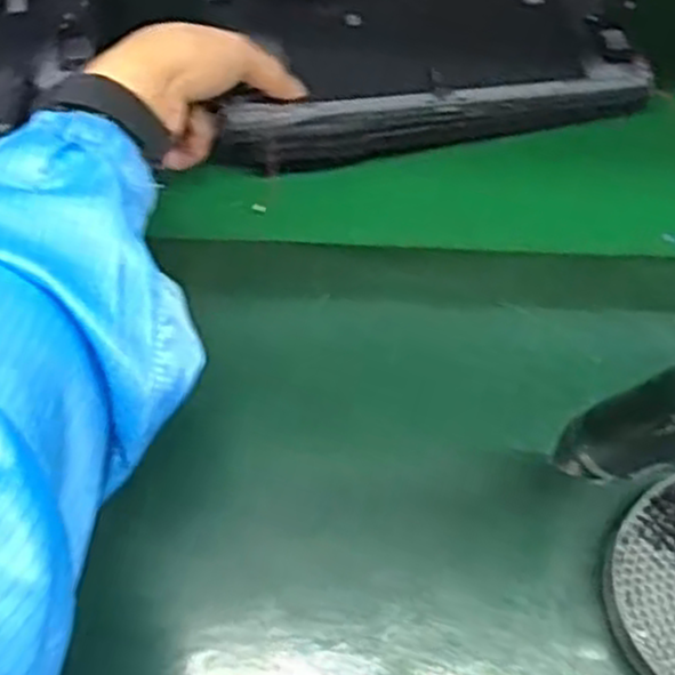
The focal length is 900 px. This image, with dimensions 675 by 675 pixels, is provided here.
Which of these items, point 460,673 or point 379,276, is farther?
point 379,276

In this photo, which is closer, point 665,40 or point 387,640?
point 387,640

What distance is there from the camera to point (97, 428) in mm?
341

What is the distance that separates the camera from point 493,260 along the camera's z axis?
50.8 centimetres

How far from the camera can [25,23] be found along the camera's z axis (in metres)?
0.572

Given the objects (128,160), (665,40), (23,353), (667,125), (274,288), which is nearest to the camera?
(23,353)

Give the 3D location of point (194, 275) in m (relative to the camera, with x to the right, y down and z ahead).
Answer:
(-0.075, -0.032, 0.470)

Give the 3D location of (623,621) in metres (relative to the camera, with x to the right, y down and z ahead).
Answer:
(0.129, 0.129, 0.411)

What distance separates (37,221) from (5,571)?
13.7 cm

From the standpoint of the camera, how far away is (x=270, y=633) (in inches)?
16.08

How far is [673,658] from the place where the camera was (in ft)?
1.327

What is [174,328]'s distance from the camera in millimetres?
355

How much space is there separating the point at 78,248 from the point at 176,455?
5.69 inches

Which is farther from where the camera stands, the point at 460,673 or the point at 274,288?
the point at 274,288

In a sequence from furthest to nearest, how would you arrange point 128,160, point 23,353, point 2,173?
point 128,160 > point 2,173 > point 23,353

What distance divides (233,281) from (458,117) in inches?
6.64

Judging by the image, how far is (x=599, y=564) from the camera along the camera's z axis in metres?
0.423

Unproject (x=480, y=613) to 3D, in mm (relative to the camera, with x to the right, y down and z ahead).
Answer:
(65, 128, 413)

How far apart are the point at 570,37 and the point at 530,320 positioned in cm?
19.7

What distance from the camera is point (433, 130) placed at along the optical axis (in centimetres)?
53.4

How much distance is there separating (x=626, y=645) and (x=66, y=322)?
284mm

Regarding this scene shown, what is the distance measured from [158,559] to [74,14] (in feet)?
1.164

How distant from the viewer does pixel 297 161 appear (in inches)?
19.98
